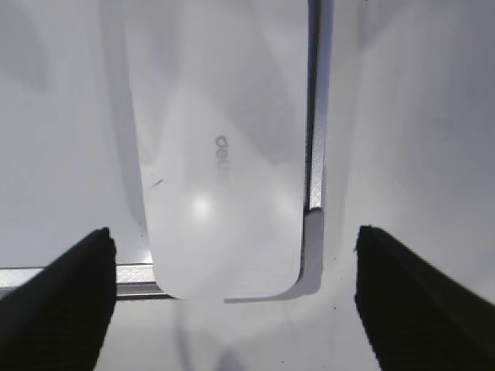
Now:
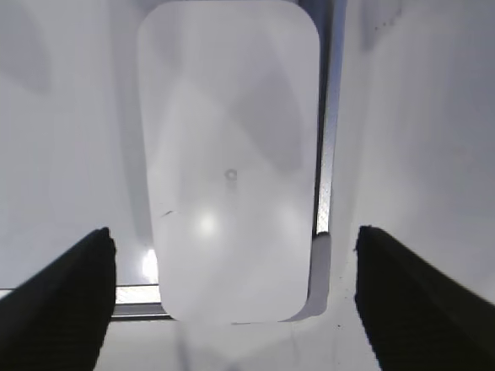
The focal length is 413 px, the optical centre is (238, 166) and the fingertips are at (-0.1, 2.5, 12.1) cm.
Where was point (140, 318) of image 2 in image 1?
[135, 297]
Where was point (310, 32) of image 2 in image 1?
out of view
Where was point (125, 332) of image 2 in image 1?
[122, 313]
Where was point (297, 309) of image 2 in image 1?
[289, 284]
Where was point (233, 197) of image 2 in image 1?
[224, 181]
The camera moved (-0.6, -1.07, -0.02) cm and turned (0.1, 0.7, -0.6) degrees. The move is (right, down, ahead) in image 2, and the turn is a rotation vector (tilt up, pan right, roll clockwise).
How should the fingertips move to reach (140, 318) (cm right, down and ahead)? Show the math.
Match in image 1: (135, 297)
Lens distortion: small
With the camera's turn undone = (135, 297) rotated by (-0.1, -0.7, 0.6) degrees = (128, 297)
Parallax in y = 297 - 318 = -21 px
Pixels from centre = 297 - 166 = 131 px
Depth = (focal length * move down - pixels from centre * move ahead) / parallax = (413 * (-1.07) - 131 * (-0.02)) / (-21) = (-441.91 - (-2.62)) / (-21) = -439.29 / (-21) = 20.9 cm
Right of the camera = (x - centre x) * depth / focal length = (140 - 238) * 20.9 / 413 = -5.0 cm
Down from the camera = (y - centre y) * depth / focal length = (318 - 166) * 20.9 / 413 = 7.7 cm
Offset = (right, down, depth) - fingertips = (-5.0, 7.7, 20.9) - (-0.1, 2.5, 12.1) = (-4.9, 5.2, 8.8) cm
Is that point where the fingertips would close? no
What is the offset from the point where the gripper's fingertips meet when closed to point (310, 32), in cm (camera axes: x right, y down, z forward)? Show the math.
Match in image 1: out of view, so can't triangulate
Depth: about 14.3 cm
Right of the camera = (x - centre x) * depth / focal length = (310 - 238) * 14.3 / 413 = 2.5 cm
Down from the camera = (y - centre y) * depth / focal length = (32 - 166) * 14.3 / 413 = -4.6 cm
Offset = (right, down, depth) - fingertips = (2.5, -4.6, 14.3) - (-0.1, 2.5, 12.1) = (2.6, -7.1, 2.2) cm
Is that point where the fingertips would close? no
